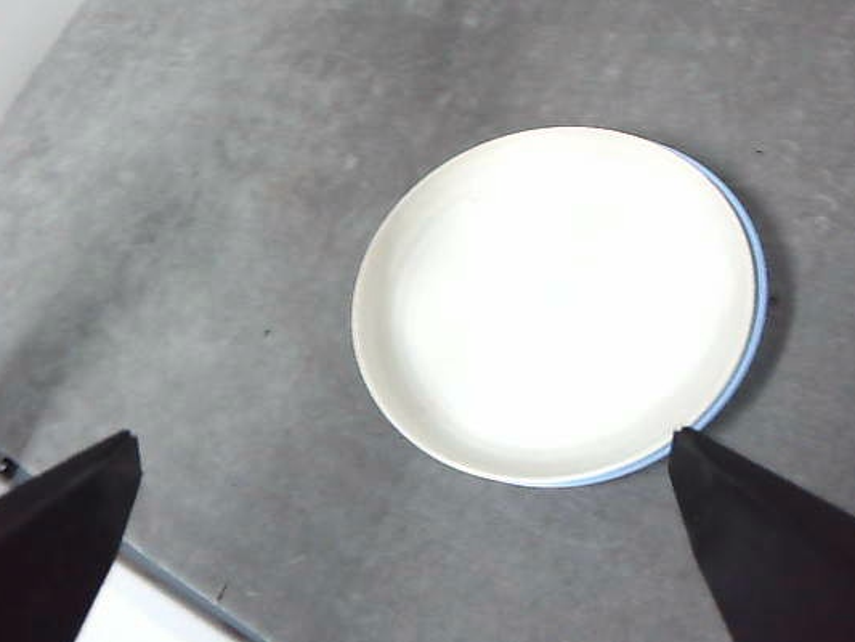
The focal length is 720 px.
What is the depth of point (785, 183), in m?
0.377
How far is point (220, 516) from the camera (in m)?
0.432
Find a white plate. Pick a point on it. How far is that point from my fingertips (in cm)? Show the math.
Where the fingertips would meet: pixel (410, 452), depth ≈ 12.3 cm
White plate: pixel (560, 296), depth ≈ 39.5 cm
Forward = object depth - fingertip depth = 39.5 - 12.3 = 27.2 cm
Right of the fingertips ≈ 8.4 cm
Down from the fingertips ≈ -2.0 cm
Total distance = √(forward² + right² + down²) = √(27.2² + 8.4² + (-2.0)²) = 28.5 cm
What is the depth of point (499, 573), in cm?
35.0
